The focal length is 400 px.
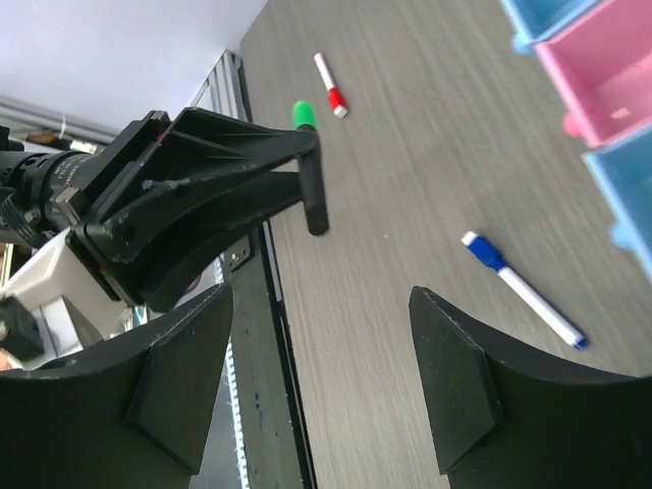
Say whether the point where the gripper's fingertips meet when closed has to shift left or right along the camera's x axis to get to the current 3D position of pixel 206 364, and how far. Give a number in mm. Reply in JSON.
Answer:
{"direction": "left", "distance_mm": 32}

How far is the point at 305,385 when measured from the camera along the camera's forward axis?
1.479ft

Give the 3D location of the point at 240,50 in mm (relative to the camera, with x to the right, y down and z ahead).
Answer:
(-149, -332, 680)

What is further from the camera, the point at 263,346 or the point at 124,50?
the point at 124,50

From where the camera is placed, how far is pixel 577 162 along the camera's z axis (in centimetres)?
27.1

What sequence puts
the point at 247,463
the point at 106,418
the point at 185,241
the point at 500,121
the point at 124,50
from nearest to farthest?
the point at 106,418 → the point at 185,241 → the point at 500,121 → the point at 247,463 → the point at 124,50

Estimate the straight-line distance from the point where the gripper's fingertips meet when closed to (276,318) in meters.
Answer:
0.376

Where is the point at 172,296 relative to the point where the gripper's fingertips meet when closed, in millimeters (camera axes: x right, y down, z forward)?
(-81, 11, 65)

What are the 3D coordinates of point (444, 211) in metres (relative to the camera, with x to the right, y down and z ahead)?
(0.101, -0.028, 0.344)

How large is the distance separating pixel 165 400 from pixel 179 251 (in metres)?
0.141

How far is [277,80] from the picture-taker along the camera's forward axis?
1.895 feet

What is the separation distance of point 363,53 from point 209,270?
1.333ft

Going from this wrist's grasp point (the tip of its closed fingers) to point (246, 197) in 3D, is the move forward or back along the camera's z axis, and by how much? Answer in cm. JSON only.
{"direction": "forward", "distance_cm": 8.9}

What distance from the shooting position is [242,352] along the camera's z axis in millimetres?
548

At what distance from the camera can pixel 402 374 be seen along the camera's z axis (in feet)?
1.168

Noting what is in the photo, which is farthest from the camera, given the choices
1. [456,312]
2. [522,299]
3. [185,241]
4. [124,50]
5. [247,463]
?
[124,50]

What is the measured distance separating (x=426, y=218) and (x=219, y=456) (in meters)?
0.457

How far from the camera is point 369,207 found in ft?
1.349

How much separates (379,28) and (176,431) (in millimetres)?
449

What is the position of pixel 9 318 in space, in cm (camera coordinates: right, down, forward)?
(-12.5, 2.9, 15.5)

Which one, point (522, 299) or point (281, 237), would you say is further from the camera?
point (281, 237)

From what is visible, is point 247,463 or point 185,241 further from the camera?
point 247,463

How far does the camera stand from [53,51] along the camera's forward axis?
2.135 feet

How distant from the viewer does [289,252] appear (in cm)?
50.2

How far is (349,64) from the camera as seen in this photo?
1.514 ft

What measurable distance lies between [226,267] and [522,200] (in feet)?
1.438

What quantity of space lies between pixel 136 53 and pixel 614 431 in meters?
0.819
